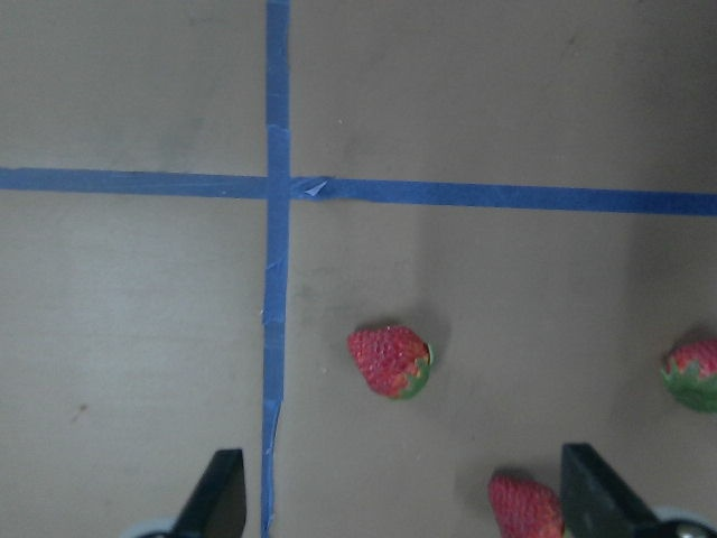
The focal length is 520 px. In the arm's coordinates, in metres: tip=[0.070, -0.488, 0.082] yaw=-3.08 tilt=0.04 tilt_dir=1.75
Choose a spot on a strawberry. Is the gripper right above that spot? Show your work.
Strawberry: pixel (394, 361)
Going straight down, the gripper lands at: (389, 387)
Offset right in the image ~ 0.002 m
Offset up in the image ~ 0.011 m
Image right, in the arm's axes = (cos(yaw), sin(yaw)) = (cos(-3.08), sin(-3.08)) = (-0.998, -0.062)
Image up, in the arm's axes = (-sin(yaw), cos(yaw)) = (0.062, -0.998)
Move = offset right * image right + offset up * image up = 0.002 * (-0.998, -0.062) + 0.011 * (0.062, -0.998) = (-0.001, -0.011) m
New position = tip + move = (0.070, -0.488) + (-0.001, -0.011) = (0.069, -0.499) m
Distance to move = sqrt((-0.001)**2 + (-0.011)**2) = 0.011 m
Lined up (within 0.02 m)? 0.011 < 0.02, so yes
